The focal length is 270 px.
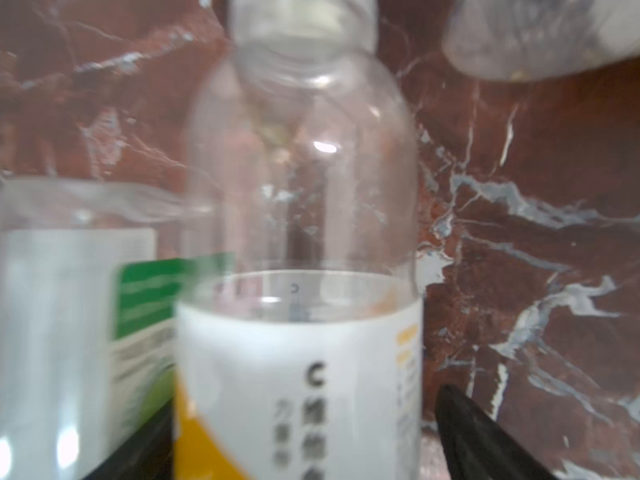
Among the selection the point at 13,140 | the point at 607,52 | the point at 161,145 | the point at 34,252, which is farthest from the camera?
the point at 13,140

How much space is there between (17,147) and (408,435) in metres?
0.233

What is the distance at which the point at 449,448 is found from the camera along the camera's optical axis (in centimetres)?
8.5

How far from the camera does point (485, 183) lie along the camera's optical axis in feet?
0.326

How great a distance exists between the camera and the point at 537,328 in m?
0.096

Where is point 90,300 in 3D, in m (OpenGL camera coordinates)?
(-0.053, -0.013, -0.062)

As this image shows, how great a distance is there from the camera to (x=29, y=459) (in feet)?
0.208

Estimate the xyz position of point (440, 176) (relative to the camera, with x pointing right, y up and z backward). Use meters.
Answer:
(0.045, 0.023, -0.103)

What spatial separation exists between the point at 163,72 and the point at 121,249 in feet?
0.348

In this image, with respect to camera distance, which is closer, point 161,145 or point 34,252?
point 34,252

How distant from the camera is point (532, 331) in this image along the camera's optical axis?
0.097 m

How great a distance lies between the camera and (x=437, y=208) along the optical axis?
103mm

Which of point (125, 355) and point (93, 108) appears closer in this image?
point (125, 355)

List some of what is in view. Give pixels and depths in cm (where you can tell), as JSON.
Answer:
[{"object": "white-capped bottle", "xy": [59, 311], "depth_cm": 6.2}, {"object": "yellow-white label", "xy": [295, 332]}]

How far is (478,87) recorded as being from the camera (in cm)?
9.9

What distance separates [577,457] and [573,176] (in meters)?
0.091

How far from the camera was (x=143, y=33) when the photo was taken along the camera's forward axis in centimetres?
13.2

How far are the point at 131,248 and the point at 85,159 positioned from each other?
11.7cm
